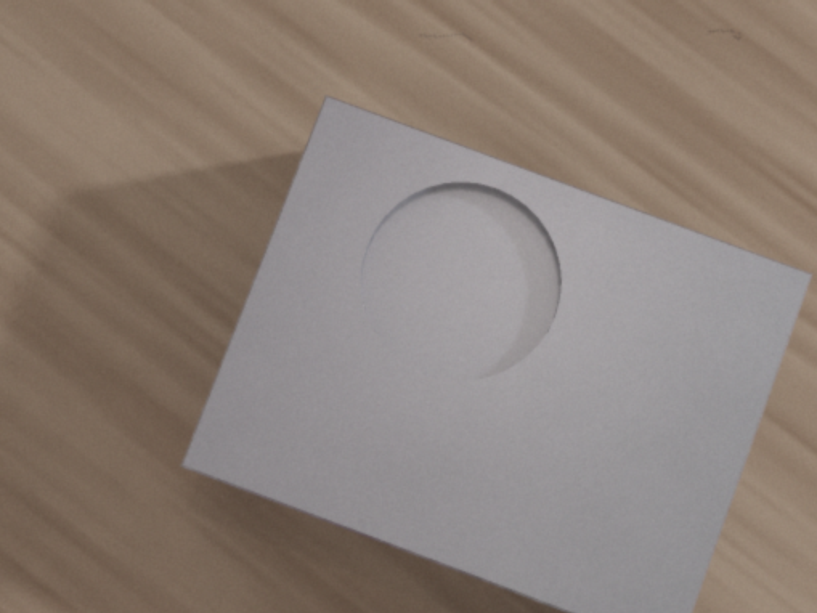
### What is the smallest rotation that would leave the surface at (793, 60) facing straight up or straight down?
About 0 degrees

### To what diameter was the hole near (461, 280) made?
About 39 millimetres

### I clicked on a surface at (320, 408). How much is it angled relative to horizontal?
About 0 degrees

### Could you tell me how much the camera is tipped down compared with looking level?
About 82 degrees

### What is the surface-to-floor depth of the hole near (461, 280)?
About 4 millimetres

